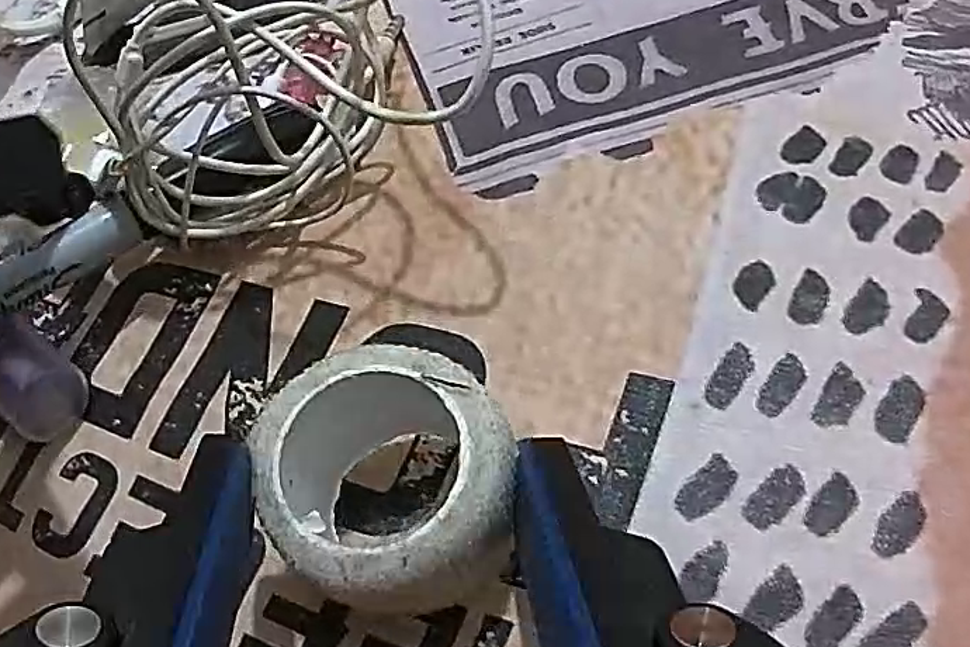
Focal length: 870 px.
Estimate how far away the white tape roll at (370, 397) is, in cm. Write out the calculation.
Actual span ≈ 3.8 cm
Opposite edges: (382, 345), (382, 609)
Apparent span = 609 - 345 = 264 px
Depth = focal length · actual span / apparent span = 870 · 3.8 / 264 = 12.5 cm
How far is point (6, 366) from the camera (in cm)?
16.8
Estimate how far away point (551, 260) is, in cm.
16.2
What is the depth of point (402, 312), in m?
0.166
